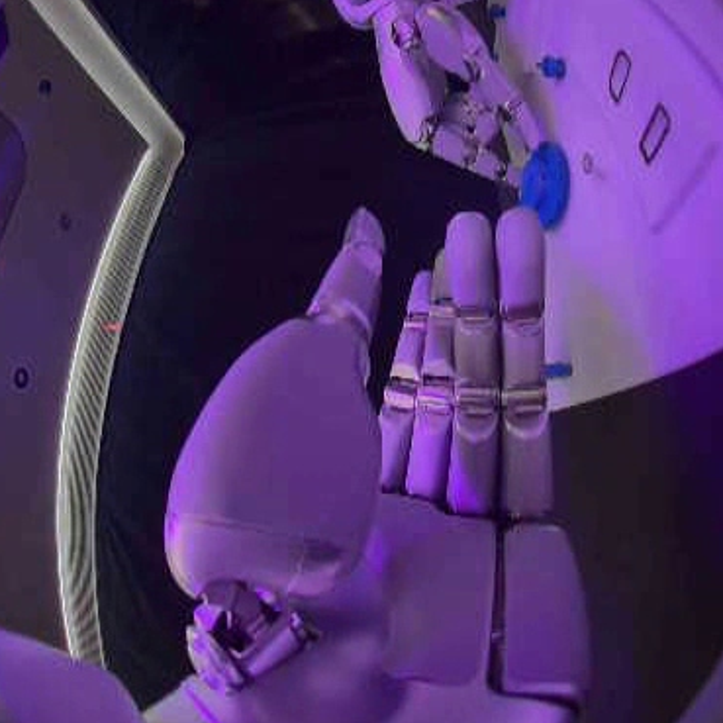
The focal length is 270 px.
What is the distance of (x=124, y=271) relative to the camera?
3.585 feet

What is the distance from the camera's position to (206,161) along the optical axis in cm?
126.3

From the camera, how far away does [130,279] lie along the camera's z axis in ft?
3.692

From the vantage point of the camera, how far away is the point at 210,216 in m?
1.130

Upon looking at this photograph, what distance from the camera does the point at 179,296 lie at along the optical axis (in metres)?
1.059

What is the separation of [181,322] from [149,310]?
29.7cm

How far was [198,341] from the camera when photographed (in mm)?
976

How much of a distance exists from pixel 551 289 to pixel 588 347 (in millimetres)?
67

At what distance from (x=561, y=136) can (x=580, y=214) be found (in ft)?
0.176

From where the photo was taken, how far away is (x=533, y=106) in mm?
168

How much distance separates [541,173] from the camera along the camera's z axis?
0.163 m

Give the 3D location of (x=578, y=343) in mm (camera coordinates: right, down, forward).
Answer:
(171, -8, 168)

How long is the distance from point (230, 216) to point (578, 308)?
1.322m

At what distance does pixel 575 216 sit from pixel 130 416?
157.6 centimetres

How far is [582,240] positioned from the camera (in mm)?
146

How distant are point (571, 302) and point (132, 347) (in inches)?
64.52

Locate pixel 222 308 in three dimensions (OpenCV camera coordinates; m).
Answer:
(-0.563, -0.166, 0.981)

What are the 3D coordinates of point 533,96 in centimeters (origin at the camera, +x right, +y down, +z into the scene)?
(15.7, -18.5, 16.0)
